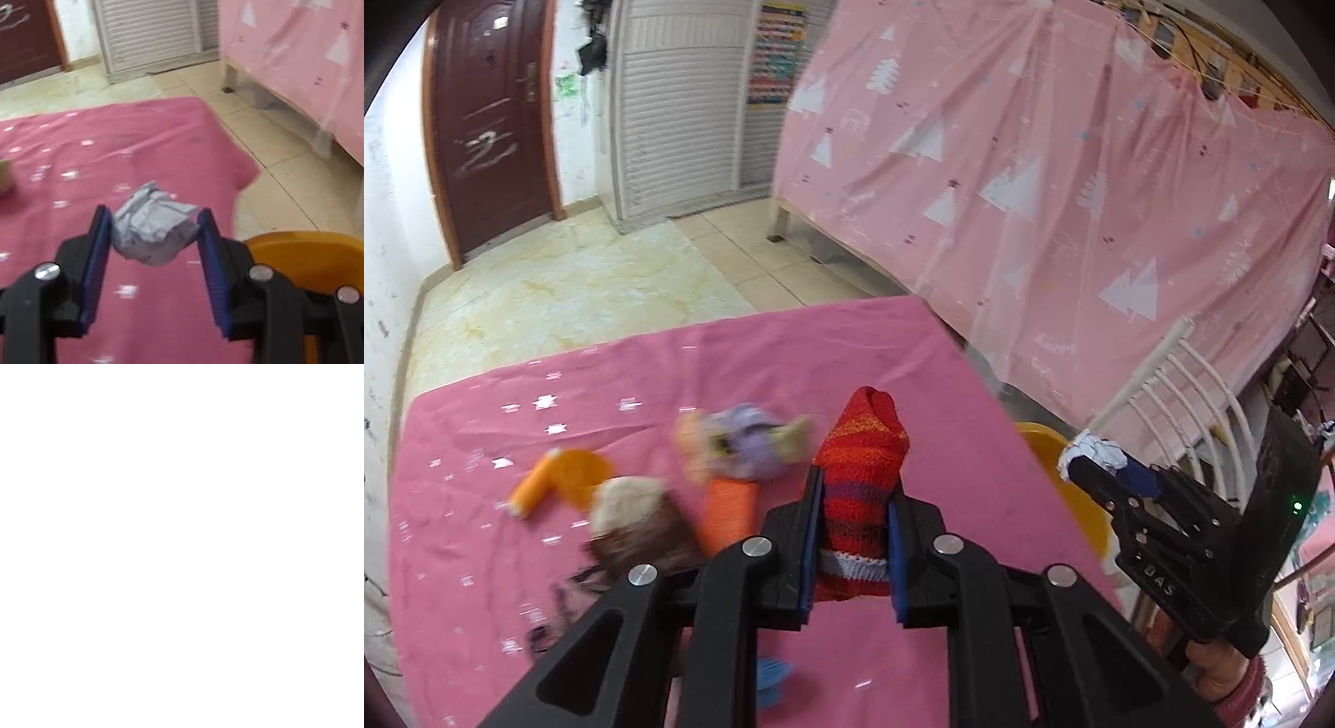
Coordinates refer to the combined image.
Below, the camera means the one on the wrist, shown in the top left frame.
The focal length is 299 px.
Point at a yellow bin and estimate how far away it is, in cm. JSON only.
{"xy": [332, 263], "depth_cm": 29.2}
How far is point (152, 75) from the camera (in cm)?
229.9
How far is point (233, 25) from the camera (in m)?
1.561
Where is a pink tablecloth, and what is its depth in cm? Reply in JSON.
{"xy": [100, 152], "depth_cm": 29.2}
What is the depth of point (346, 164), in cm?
120.9
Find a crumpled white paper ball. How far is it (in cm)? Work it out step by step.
Location: (153, 224)
Edges: (136, 260), (171, 194)
Apparent size = √((171 - 136)² + (260 - 194)²) = 75 px
Real size ≈ 2.8 cm
Distance = focal length · real size / apparent size = 299 · 2.8 / 75 = 11.2 cm
